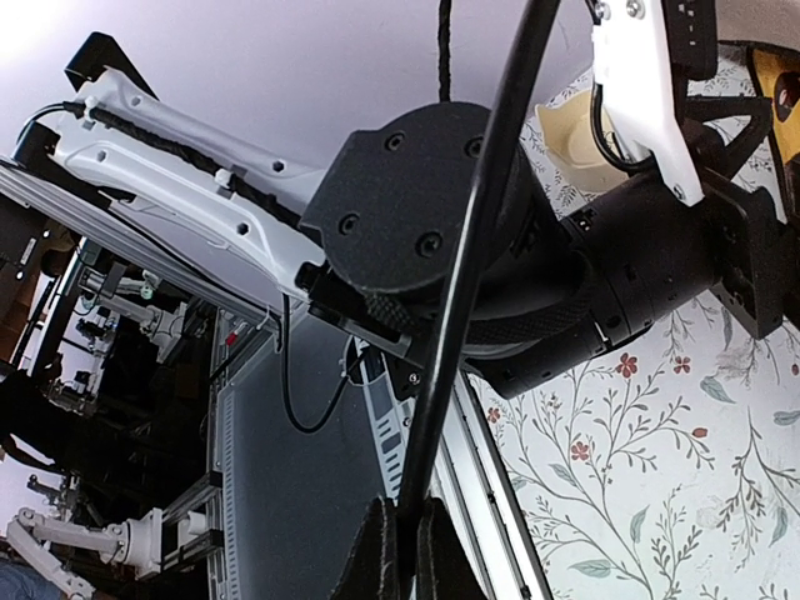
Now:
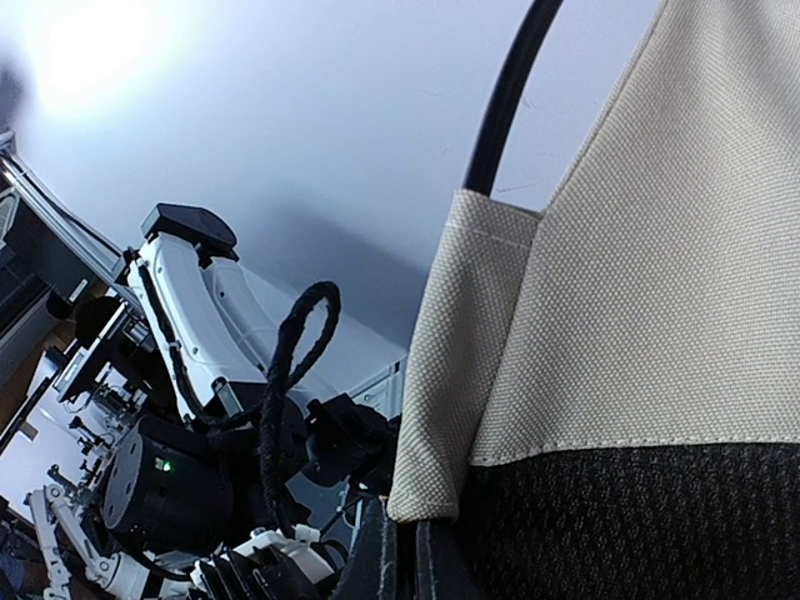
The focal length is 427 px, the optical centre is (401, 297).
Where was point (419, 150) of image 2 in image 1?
[352, 31]
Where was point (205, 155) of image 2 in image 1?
[150, 70]
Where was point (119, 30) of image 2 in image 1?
out of view
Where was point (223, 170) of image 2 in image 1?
[169, 80]
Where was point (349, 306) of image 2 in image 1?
hidden
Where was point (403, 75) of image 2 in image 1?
out of view
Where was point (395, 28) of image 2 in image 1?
out of view
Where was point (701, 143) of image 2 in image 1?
out of view
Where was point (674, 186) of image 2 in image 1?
out of view
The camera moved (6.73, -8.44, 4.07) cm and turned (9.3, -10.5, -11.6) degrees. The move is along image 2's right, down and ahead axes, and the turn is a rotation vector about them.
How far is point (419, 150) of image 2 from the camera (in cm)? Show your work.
Match in image 1: (352, 31)
Lens distortion: too large to triangulate
Estimated depth: about 46.4 cm
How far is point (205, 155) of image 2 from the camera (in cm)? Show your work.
Match in image 1: (150, 70)
Lens distortion: too large to triangulate
Estimated depth: about 46.6 cm
